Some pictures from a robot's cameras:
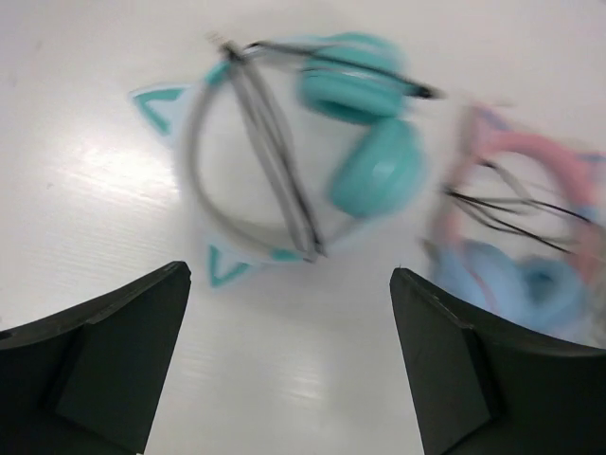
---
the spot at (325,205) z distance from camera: 350 mm
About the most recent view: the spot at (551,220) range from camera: 406 mm
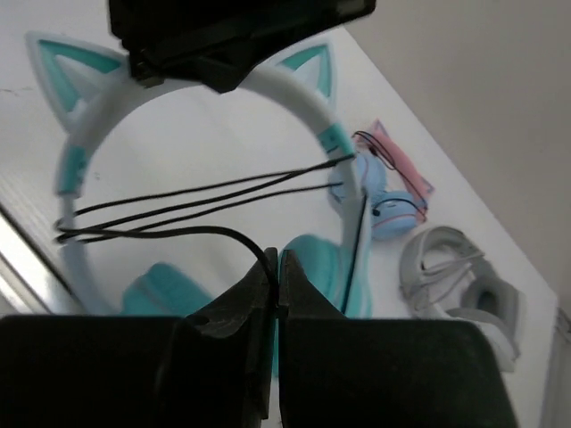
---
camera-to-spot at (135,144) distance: 404 mm
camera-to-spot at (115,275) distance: 341 mm
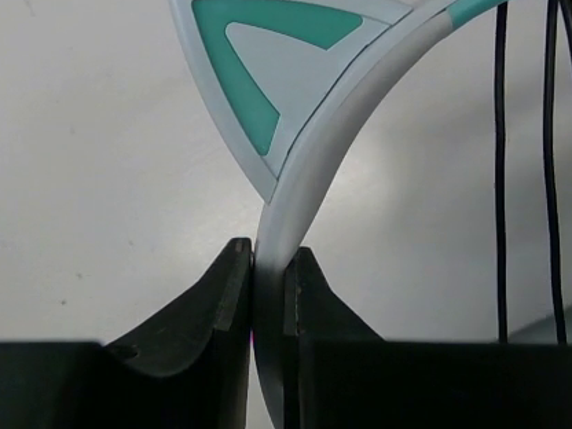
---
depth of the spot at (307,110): 117 mm
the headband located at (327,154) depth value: 119 mm
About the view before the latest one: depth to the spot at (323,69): 227 mm
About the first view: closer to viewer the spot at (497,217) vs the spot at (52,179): the spot at (52,179)
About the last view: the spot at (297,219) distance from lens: 124 mm
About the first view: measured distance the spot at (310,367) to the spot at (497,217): 248 mm
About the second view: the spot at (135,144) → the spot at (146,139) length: 15 mm
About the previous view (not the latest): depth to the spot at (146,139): 413 mm
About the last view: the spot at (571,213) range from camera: 324 mm
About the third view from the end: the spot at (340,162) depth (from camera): 348 mm
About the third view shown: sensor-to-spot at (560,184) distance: 324 mm
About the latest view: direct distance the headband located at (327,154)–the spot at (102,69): 327 mm
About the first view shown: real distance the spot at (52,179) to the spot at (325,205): 230 mm
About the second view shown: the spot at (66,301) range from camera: 313 mm
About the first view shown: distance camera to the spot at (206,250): 330 mm
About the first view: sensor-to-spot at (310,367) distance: 364 mm
